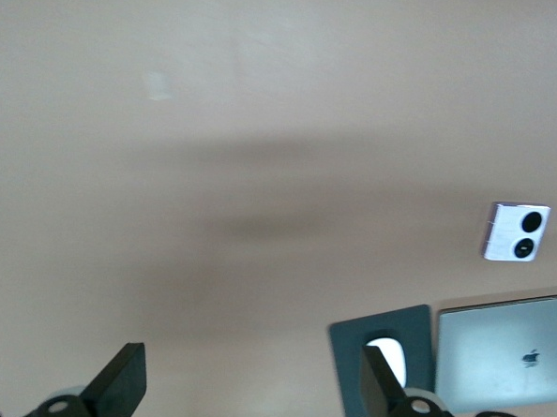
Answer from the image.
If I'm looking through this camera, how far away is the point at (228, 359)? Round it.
57cm.
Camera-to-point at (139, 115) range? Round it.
45cm.
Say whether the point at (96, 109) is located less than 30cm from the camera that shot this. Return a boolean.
False
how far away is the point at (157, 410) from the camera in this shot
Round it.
60cm.
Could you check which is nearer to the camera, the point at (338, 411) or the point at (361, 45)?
The point at (361, 45).
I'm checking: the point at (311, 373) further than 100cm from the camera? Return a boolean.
False
